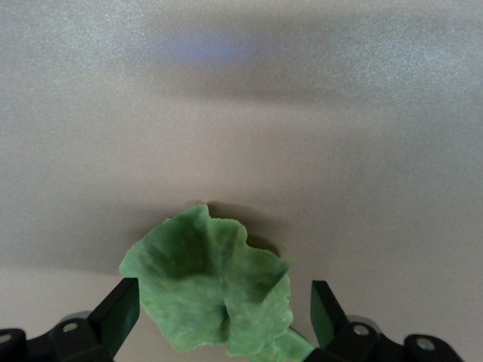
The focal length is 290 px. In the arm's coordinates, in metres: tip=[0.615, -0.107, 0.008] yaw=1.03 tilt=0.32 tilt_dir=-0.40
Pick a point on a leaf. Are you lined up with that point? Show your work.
Leaf: pixel (207, 291)
Where the gripper would land: (225, 294)
Gap right in the picture ≈ -0.009 m
Gap up in the picture ≈ 0.005 m
Picture right, in the arm's axes = (cos(yaw), sin(yaw)) = (cos(1.03), sin(1.03)) = (0.515, 0.857)
Picture up, in the arm's axes = (-sin(yaw), cos(yaw)) = (-0.857, 0.515)
Move = gap right × picture right + gap up × picture up = -0.009 × (0.515, 0.857) + 0.005 × (-0.857, 0.515) = (-0.009, -0.005) m
Target = tip + move = (0.615, -0.107) + (-0.009, -0.005) = (0.606, -0.112) m
Distance to move = √((-0.009)² + (-0.005)²) = 0.010 m
Lined up (within 0.02 m)? 0.010 < 0.02, so yes
